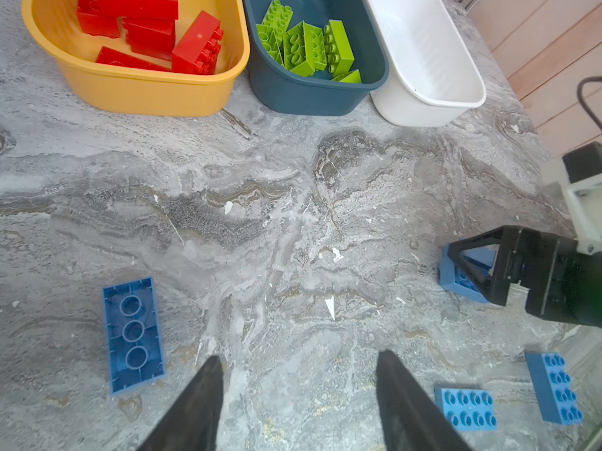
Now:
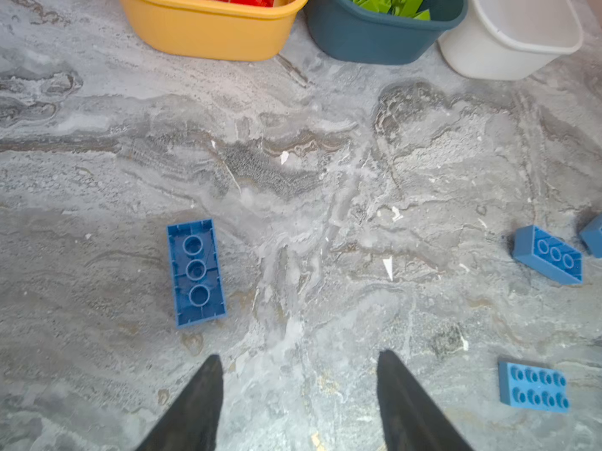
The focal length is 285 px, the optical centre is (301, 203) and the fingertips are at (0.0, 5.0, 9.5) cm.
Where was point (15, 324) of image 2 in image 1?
out of view
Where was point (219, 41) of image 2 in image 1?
[161, 102]
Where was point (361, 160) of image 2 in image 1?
[303, 206]
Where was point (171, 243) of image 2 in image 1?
[107, 305]
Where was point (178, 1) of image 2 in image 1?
[116, 71]
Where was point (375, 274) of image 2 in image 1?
[318, 315]
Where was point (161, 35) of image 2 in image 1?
[101, 96]
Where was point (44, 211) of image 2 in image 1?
out of view
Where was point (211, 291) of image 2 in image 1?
[150, 351]
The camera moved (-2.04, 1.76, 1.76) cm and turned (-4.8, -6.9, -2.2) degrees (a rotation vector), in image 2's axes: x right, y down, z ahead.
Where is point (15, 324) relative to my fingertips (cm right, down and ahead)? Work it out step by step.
In image 1: out of view, so can't triangulate
Estimated depth ≈ 17.6 cm
Right of the camera ≈ -17.7 cm
Down from the camera ≈ 7.0 cm
From the fingertips = (right, down, depth) - fingertips = (-17.7, 7.0, 17.6) - (0.0, 5.0, 9.5) = (-17.7, 2.0, 8.1) cm
Would the fingertips close on that exact spot? no
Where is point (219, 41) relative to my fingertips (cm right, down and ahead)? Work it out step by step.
In image 1: (161, 102)
Lens distortion: small, but non-square pixels can throw off triangulation
Estimated depth ≈ 23.7 cm
Right of the camera ≈ -6.8 cm
Down from the camera ≈ -12.6 cm
From the fingertips = (right, down, depth) - fingertips = (-6.8, -12.6, 23.7) - (0.0, 5.0, 9.5) = (-6.8, -17.6, 14.2) cm
Would the fingertips close on that exact spot? no
